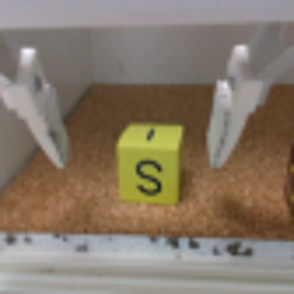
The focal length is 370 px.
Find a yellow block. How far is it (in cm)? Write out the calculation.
Pixel: (148, 155)
Edges: (120, 162), (180, 162)
Apparent size = 180 - 120 = 60 px
True size ~ 3.1 cm
Distance = focal length * true size / apparent size = 370 * 3.1 / 60 = 19.1 cm
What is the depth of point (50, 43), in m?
0.32
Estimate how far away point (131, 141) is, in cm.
19.6
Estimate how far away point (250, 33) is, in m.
0.42
